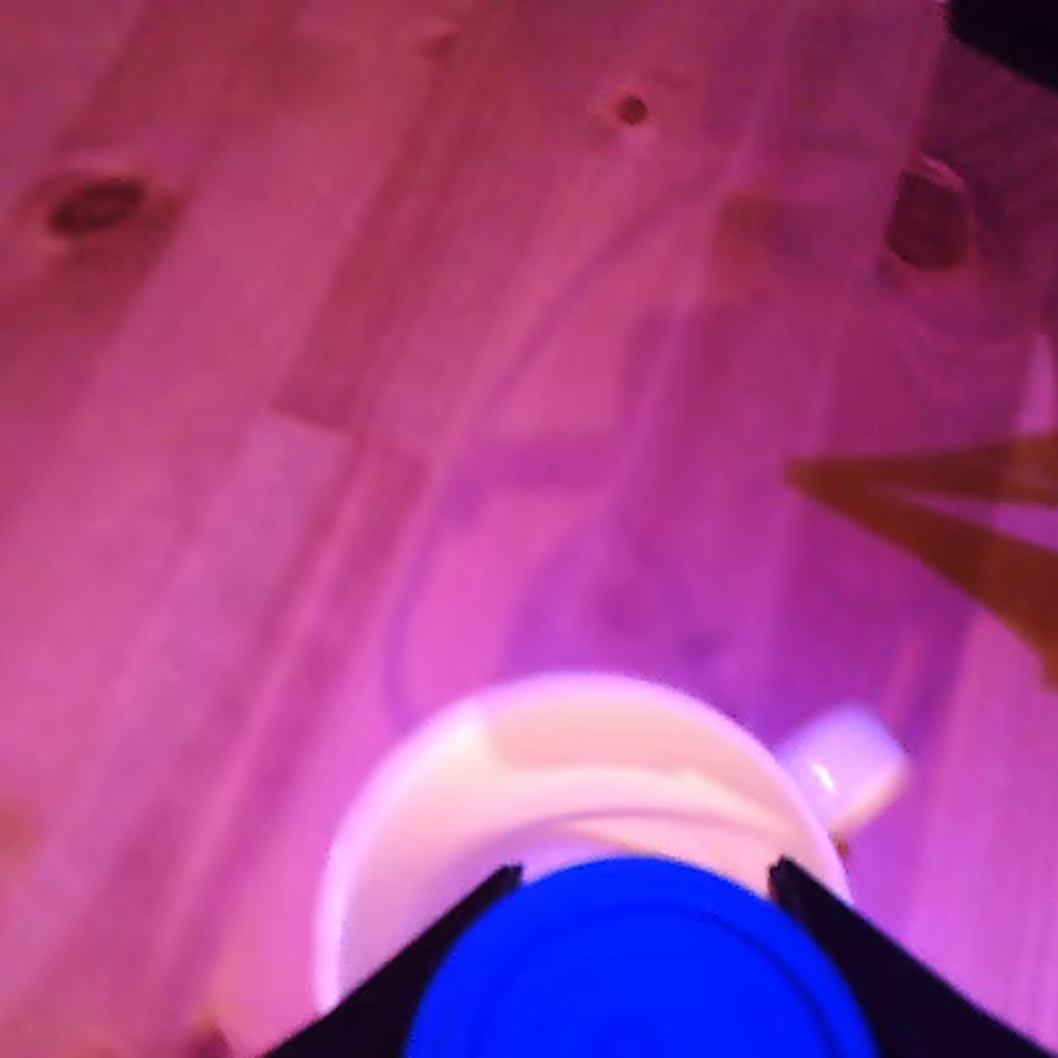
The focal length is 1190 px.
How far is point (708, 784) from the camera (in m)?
0.204
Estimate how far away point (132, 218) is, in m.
0.331
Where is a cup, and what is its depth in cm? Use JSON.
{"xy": [553, 771], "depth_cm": 21.0}
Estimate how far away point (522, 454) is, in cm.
30.3
